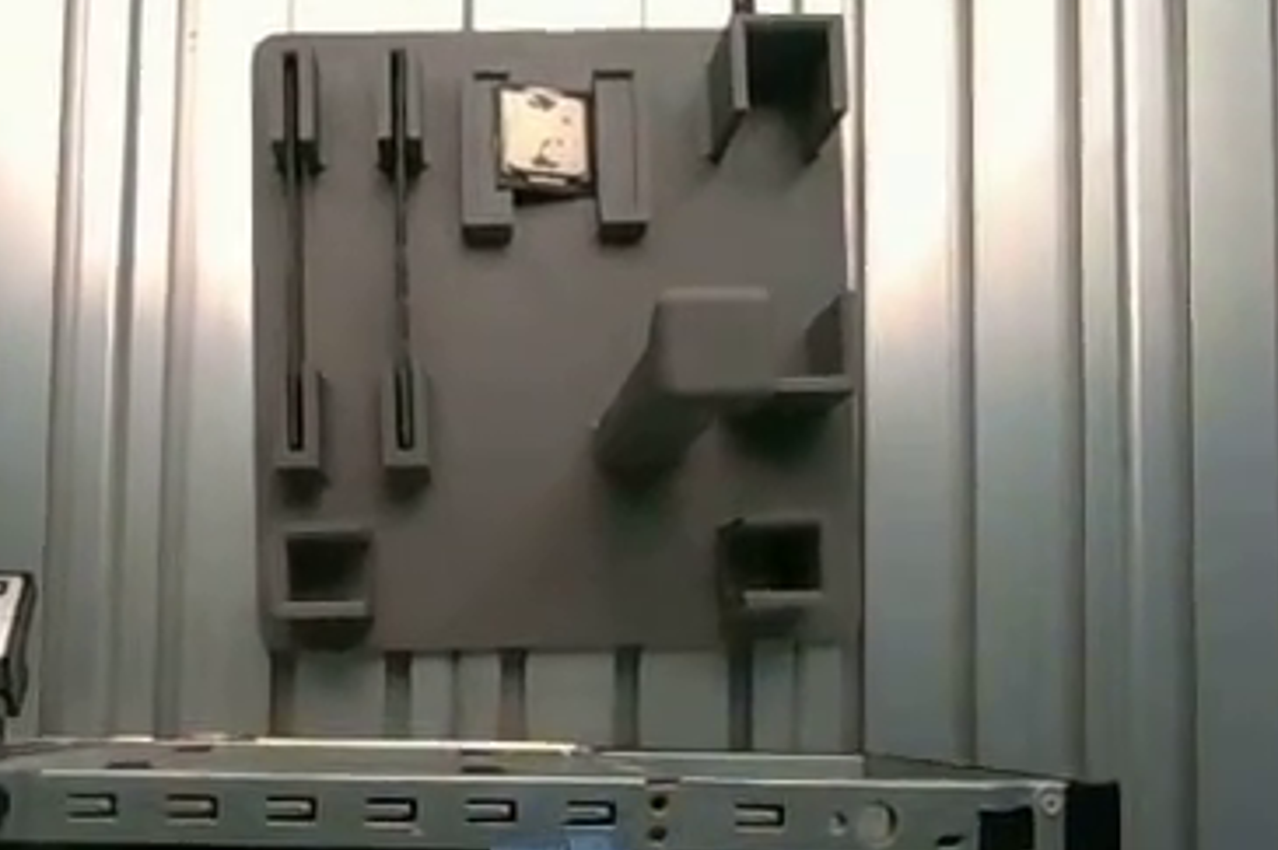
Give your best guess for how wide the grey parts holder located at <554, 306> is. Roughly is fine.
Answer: 20 centimetres.
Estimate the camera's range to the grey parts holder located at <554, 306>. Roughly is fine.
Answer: 48 centimetres.
